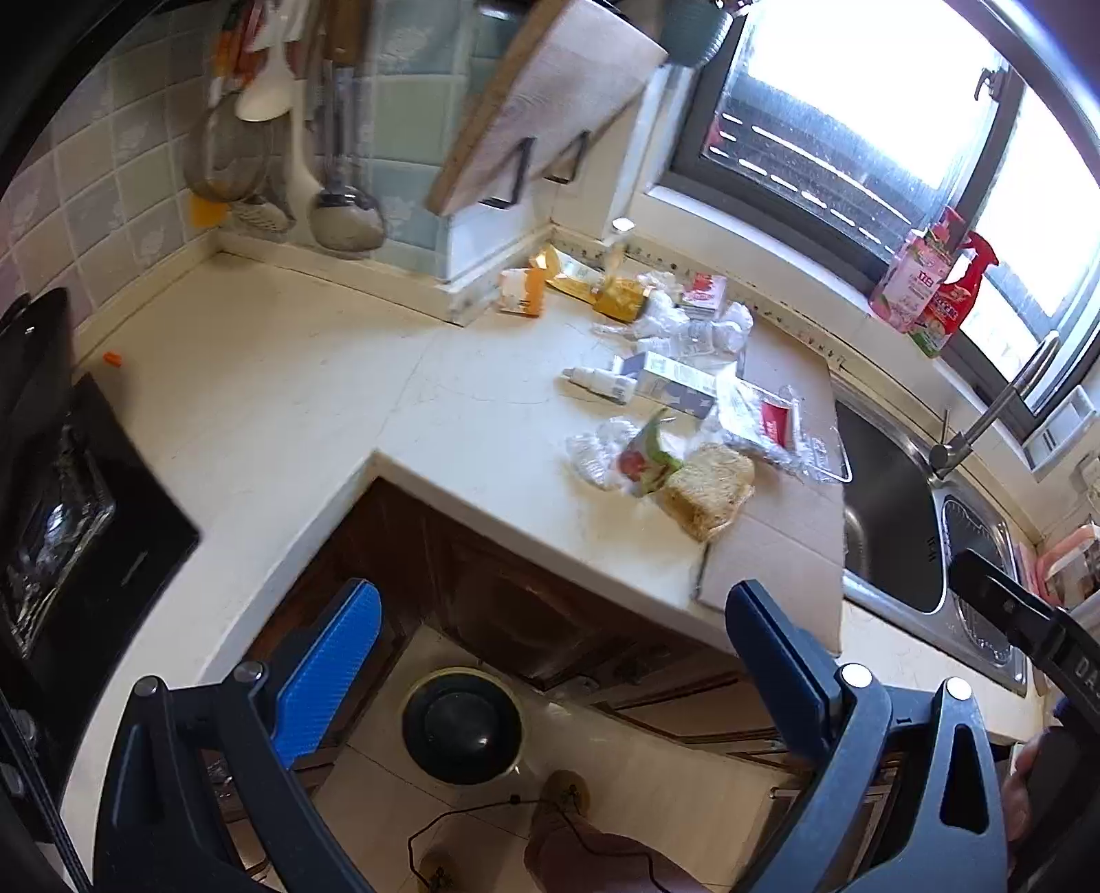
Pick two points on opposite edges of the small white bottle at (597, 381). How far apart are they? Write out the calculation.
Actual span ~ 7.6 cm
Edges: (562, 371), (634, 393)
Apparent span = sqrt((634 - 562)**2 + (393 - 371)**2) = 75 px
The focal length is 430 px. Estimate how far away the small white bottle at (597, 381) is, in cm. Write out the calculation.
Depth = focal length * actual span / apparent span = 430 * 7.6 / 75 = 43.6 cm
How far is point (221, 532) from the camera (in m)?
0.27
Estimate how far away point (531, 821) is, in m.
0.72
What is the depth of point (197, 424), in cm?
31.6
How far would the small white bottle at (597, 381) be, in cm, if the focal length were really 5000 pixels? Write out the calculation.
Depth = focal length * actual span / apparent span = 5000 * 7.6 / 75 = 506.7 cm
